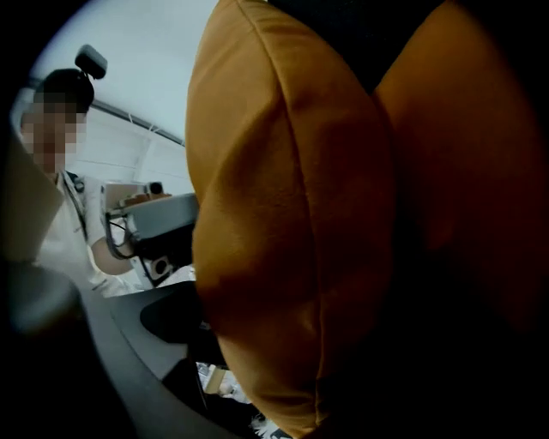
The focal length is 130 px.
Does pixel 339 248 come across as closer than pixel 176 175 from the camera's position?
Yes

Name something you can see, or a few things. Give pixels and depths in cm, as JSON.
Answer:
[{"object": "pillow", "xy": [283, 239], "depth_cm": 7.4}]

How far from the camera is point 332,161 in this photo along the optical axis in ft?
0.205

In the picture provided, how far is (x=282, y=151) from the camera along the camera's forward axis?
0.225 feet

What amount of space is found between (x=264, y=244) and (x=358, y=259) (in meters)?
0.056

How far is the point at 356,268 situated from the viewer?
0.067 m

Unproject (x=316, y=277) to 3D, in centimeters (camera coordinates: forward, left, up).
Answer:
(7.5, -2.5, -3.6)

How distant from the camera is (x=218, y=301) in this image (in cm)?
9.5

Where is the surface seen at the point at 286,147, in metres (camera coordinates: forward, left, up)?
(0.067, -0.006, 0.041)

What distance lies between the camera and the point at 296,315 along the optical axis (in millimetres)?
78

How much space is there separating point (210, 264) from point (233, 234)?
0.037 m

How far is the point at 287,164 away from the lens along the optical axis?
0.068 metres

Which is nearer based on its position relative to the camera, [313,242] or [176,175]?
[313,242]

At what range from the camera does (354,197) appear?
0.205 ft

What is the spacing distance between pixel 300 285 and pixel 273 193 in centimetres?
6.0

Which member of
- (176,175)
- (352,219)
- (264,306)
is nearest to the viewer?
(352,219)

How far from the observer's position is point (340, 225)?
0.219 ft

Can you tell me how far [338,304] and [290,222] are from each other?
0.204ft
